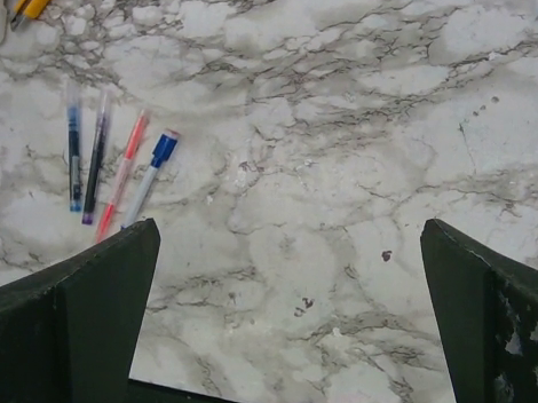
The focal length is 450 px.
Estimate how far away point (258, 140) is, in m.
0.419
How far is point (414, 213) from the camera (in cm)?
37.0
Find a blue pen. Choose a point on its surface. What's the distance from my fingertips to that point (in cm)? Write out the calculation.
Where the fingertips would meet: at (288, 232), depth ≈ 14.9 cm
Blue pen: at (71, 91), depth ≈ 48.6 cm
Ahead = object depth - fingertip depth = 48.6 - 14.9 = 33.7 cm
Right of the fingertips ≈ -25.0 cm
Down from the fingertips ≈ -11.0 cm
Total distance = sqrt(ahead^2 + right^2 + down^2) = sqrt(33.7^2 + (-25.0)^2 + (-11.0)^2) = 43.4 cm
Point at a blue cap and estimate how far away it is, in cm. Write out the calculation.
Position in the image: (168, 141)
Edges: (154, 166), (173, 132)
Size in pixels = sqrt((173 - 154)^2 + (166 - 132)^2) = 39 px
Physical size ≈ 3.8 cm
Distance from the camera = focal length * physical size / size in pixels = 450 * 3.8 / 39 = 43.8 cm
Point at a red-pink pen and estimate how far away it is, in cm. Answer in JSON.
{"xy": [143, 119], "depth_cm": 45.6}
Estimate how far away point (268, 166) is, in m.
0.412
